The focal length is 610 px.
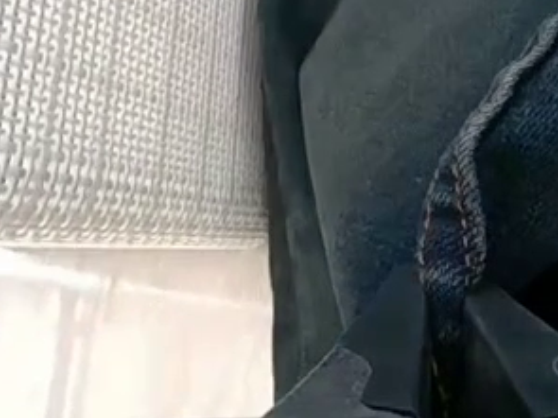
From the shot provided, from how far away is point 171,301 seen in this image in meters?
0.343

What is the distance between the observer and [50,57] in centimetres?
17.7

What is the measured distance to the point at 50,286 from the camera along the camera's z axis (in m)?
0.394

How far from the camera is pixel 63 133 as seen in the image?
0.591 feet

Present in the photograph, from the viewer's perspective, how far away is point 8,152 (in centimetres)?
16.7

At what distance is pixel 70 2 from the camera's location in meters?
0.183

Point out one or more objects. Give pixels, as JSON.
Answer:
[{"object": "trousers", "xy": [530, 93]}]

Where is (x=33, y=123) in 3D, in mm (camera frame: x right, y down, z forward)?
(-64, -23, 173)

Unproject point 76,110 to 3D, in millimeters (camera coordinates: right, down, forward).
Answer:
(-56, -28, 184)

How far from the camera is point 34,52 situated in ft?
0.571

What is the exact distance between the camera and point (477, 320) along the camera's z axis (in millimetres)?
80
